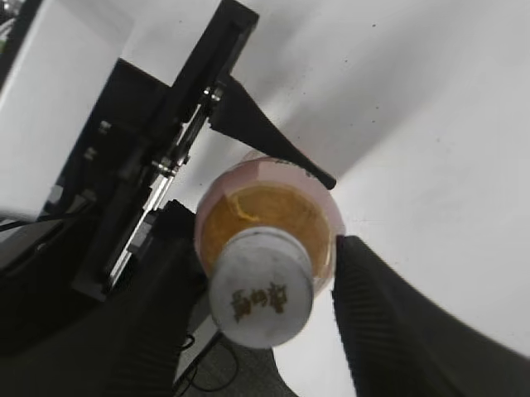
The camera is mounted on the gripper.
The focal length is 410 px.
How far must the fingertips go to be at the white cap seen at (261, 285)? about 1.9 centimeters
